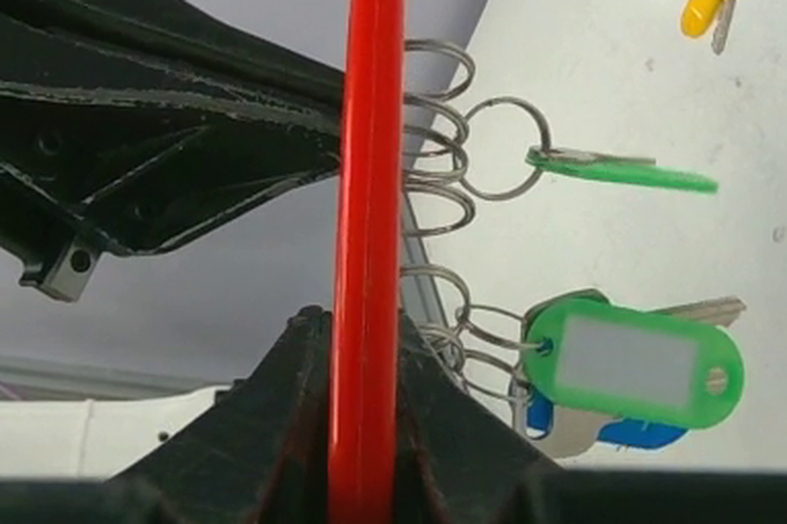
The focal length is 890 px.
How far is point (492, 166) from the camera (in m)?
0.61
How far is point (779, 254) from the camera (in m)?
0.35
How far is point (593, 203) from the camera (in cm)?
48.7
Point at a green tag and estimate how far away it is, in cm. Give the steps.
Location: (628, 363)
Opposite edges: (528, 343), (742, 382)
Size in the image = √((742 − 528)² + (382 − 343)²) = 218 px
Real size ≈ 4.5 cm
Depth = focal length × real size ÷ size in the image = 890 × 4.5 ÷ 218 = 18.4 cm
